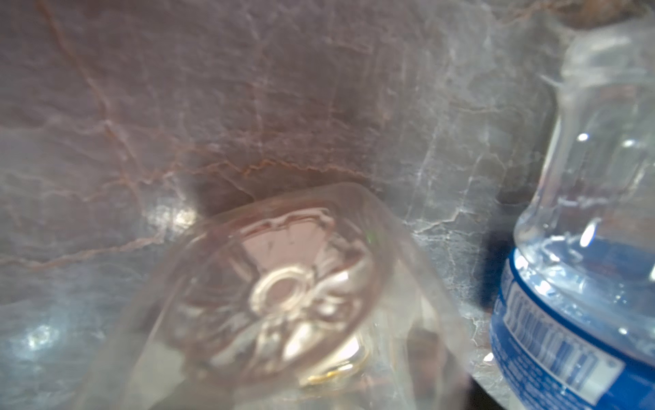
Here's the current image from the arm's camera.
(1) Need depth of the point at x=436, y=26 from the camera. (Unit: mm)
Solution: Roughly 65mm.
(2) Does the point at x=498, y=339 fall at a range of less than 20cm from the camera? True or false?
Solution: True.
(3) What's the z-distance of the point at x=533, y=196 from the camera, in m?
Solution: The depth is 0.097m.
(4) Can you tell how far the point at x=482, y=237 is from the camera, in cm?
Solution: That's 10.1cm.
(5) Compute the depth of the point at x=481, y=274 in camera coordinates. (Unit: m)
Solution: About 0.110m from the camera.
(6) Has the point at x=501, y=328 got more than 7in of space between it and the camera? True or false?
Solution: False.
